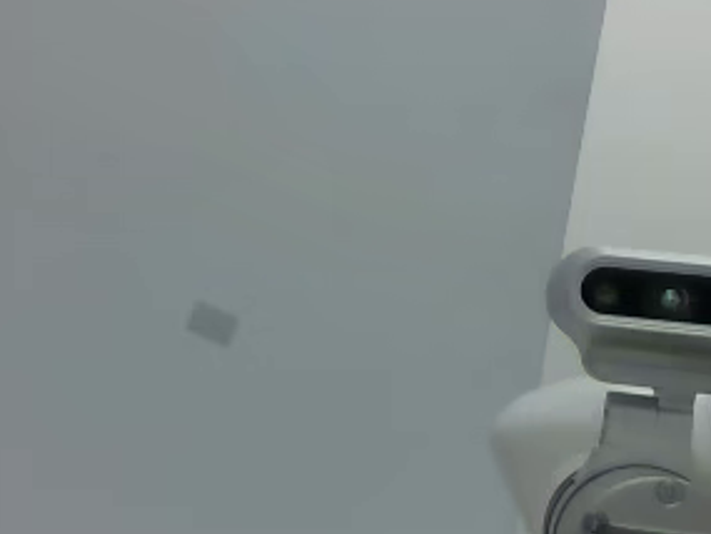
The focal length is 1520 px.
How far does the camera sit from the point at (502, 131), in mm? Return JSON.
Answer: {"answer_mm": 951}
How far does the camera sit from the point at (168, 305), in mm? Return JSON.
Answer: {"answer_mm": 967}
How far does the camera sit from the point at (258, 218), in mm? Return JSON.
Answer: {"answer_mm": 964}
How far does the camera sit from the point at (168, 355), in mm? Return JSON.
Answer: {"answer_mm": 965}
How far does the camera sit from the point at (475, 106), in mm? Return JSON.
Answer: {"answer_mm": 953}
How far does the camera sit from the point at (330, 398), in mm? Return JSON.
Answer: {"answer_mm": 950}
